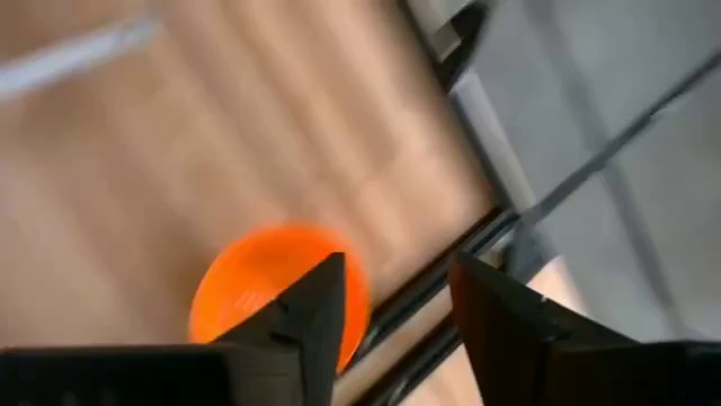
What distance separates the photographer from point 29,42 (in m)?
0.235

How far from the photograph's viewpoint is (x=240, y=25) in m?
0.283

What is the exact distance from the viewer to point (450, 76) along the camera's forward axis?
0.340m

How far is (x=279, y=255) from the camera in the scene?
286 mm

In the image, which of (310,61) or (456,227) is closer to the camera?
(310,61)

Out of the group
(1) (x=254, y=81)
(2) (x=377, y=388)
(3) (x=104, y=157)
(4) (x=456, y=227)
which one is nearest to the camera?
(3) (x=104, y=157)

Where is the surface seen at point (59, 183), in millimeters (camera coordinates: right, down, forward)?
(-208, -14, 239)

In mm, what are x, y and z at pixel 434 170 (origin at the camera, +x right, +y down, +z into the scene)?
(64, -32, 351)

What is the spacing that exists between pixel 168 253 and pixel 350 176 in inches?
6.09

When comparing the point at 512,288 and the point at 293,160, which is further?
the point at 293,160

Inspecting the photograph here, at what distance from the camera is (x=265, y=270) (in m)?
0.284

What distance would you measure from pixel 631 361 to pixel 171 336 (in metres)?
0.295

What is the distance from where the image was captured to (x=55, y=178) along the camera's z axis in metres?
0.239

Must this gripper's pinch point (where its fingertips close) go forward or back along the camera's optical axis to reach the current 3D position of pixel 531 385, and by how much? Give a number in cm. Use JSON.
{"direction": "back", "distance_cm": 4.7}

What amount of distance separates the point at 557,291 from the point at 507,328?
1.297 ft

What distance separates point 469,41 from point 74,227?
13.80 inches

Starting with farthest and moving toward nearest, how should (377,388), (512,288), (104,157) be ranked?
(377,388)
(104,157)
(512,288)

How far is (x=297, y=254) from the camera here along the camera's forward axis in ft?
0.956

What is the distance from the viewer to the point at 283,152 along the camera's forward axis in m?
0.296

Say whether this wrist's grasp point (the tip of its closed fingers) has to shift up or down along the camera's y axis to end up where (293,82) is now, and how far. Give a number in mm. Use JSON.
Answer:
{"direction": "up", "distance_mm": 119}

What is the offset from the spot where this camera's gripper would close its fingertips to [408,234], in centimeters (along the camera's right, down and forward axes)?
(2.7, 1.0, 23.0)

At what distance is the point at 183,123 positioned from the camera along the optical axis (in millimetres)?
268

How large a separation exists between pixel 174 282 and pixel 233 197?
7.5 cm

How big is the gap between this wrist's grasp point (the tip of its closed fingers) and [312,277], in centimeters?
3.4

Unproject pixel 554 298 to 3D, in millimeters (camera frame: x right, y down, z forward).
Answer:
(212, 107, 409)

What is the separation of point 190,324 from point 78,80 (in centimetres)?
18.8

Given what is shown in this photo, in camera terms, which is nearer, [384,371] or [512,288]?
[512,288]
